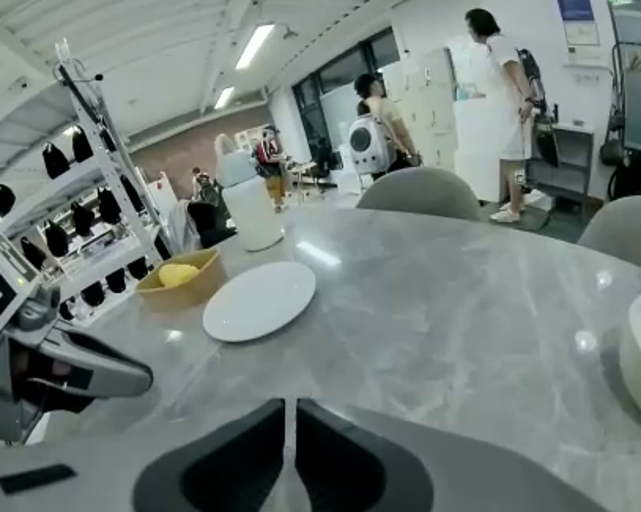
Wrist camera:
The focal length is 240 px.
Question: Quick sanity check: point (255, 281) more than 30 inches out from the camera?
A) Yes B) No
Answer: B)

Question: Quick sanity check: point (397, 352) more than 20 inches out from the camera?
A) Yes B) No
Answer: B)

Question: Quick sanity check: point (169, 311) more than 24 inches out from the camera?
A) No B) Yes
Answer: A)

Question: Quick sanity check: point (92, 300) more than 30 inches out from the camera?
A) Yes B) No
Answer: A)

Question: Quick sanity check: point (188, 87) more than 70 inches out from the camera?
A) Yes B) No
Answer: A)

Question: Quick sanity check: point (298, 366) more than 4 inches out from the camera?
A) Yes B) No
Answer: A)

